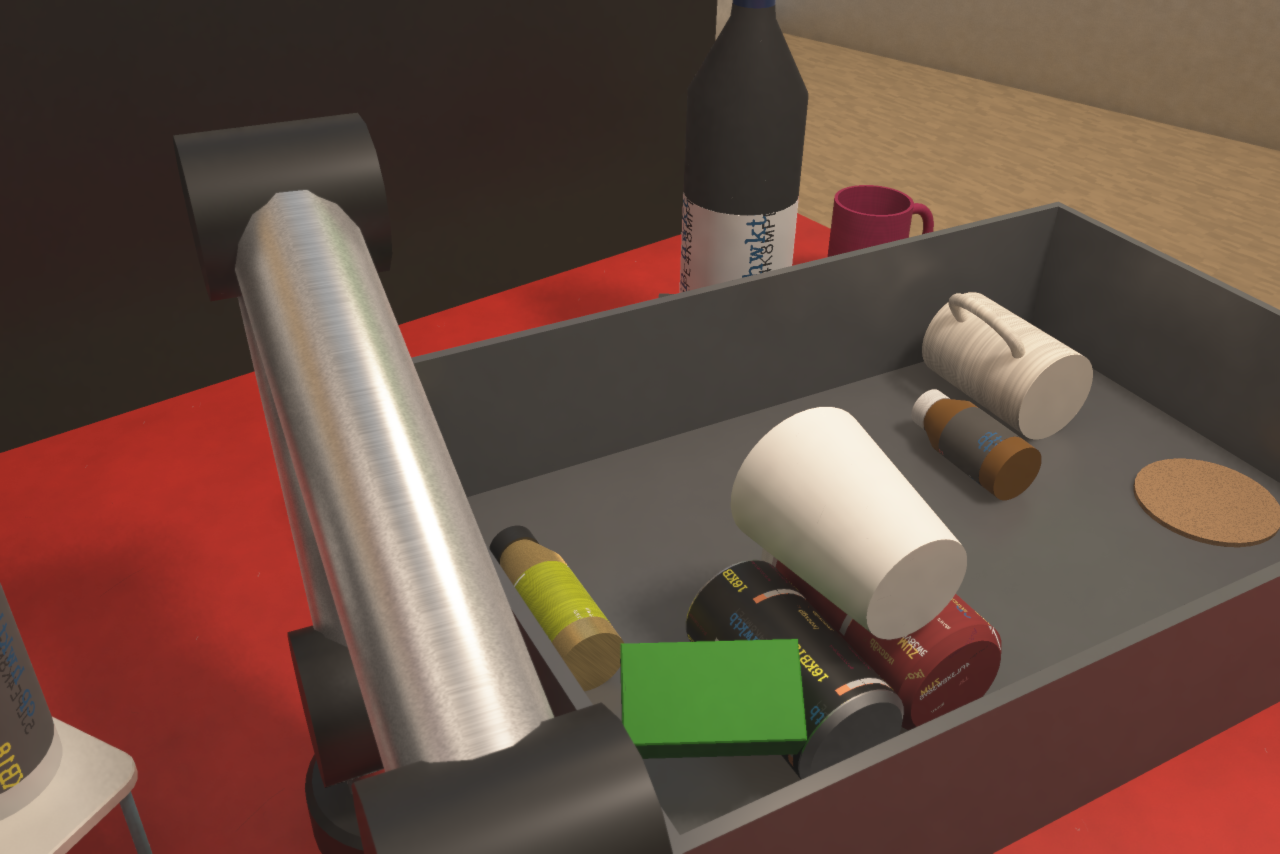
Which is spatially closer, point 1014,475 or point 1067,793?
point 1067,793

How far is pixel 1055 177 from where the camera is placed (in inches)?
136.30

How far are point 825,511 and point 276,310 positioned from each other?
28.6cm

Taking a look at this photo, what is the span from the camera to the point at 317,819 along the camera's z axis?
56.3 centimetres

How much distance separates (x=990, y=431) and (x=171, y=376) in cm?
71.1

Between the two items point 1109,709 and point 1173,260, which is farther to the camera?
point 1173,260

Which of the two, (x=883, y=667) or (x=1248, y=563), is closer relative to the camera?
(x=883, y=667)

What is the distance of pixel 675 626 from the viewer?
2.354 feet

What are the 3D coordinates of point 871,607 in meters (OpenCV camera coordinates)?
(0.113, 0.088, 0.574)

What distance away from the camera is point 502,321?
40.85 inches

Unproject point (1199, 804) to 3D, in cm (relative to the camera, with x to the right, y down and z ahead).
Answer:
(29.5, 19.9, 61.7)

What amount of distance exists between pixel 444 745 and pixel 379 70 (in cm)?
82.7

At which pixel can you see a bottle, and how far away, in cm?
[742,152], 83.1 cm

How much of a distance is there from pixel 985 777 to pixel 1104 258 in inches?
21.31

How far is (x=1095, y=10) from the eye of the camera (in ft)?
12.67

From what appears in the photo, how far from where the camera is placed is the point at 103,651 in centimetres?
69.6

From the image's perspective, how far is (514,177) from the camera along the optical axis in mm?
1191

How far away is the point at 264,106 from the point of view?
1.00 meters
